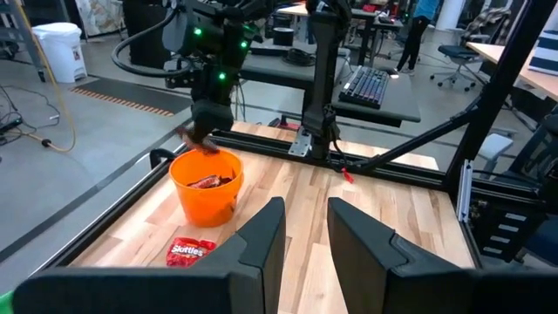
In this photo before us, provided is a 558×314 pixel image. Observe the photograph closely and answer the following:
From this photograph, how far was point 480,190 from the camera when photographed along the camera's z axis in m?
0.742

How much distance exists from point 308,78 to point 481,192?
675 millimetres

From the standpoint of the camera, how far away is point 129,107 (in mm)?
3061

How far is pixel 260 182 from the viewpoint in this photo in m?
0.728

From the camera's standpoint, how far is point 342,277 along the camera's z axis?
0.290ft

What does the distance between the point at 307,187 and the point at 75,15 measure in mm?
5200

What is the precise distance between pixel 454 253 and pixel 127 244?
2.136 ft

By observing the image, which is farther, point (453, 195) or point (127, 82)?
point (127, 82)

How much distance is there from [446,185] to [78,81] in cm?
425.2

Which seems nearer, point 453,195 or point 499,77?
point 499,77

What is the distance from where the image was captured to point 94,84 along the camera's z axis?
11.620 feet

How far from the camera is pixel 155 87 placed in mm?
3613

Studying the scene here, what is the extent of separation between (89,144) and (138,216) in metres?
2.258

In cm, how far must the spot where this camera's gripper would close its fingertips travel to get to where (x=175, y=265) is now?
47.1

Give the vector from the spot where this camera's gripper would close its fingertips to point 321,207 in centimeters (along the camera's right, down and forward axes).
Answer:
(8.4, 9.3, 55.8)

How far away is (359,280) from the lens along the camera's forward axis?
75 mm

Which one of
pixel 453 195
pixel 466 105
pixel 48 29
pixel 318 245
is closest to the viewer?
pixel 318 245

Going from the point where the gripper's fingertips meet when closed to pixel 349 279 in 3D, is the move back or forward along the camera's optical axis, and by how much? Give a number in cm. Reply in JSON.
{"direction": "back", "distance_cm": 2.7}

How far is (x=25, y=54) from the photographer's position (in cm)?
403.3

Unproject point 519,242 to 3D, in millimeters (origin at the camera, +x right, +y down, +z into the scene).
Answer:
(637, 221, 748)

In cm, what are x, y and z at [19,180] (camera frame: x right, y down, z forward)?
(-181.1, 14.7, 193.1)

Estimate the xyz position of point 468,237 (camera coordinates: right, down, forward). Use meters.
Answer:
(0.410, 0.171, 0.613)

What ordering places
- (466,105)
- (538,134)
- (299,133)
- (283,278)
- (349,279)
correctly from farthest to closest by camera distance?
(466,105) > (538,134) > (299,133) > (283,278) > (349,279)

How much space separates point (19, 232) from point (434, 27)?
6.804 metres

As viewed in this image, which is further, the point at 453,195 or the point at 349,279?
the point at 453,195

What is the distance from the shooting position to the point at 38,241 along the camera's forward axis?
1530mm

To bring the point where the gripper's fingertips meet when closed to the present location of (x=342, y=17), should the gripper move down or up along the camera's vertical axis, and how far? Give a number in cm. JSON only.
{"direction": "up", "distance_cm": 30.6}
